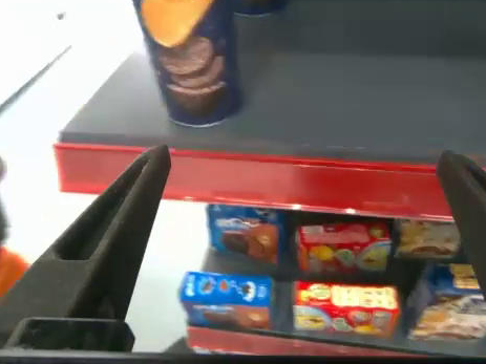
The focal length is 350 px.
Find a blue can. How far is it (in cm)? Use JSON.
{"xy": [186, 17], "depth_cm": 20.7}
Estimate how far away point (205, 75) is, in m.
0.233
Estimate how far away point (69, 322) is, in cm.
6.5
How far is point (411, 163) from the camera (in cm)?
22.9
